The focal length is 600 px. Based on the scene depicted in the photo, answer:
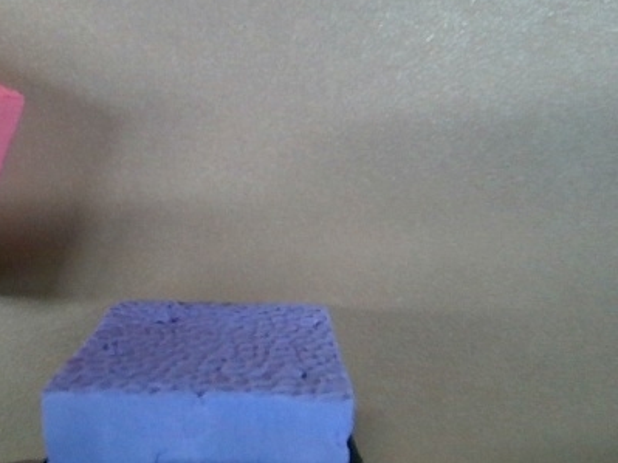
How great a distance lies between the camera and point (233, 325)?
5.64 inches

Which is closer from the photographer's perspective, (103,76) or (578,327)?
(103,76)

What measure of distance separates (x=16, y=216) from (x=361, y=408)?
11.0 centimetres

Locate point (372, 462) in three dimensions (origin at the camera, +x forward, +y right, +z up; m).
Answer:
(0.176, 0.018, -0.066)

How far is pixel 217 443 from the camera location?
109 millimetres

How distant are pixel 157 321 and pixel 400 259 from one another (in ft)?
0.22

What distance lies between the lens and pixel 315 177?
160mm

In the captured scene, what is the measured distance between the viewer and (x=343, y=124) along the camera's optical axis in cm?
15.9

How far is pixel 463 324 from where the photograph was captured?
17.0cm

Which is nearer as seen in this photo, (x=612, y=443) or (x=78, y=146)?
(x=78, y=146)

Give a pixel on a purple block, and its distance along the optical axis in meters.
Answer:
(197, 414), 0.107 meters

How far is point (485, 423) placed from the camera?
176 mm

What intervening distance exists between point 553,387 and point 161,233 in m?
0.12

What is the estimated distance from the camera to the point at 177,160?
157mm

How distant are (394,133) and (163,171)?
62mm

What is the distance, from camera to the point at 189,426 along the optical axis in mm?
107

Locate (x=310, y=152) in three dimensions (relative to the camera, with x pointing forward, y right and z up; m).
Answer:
(0.159, 0.000, 0.021)
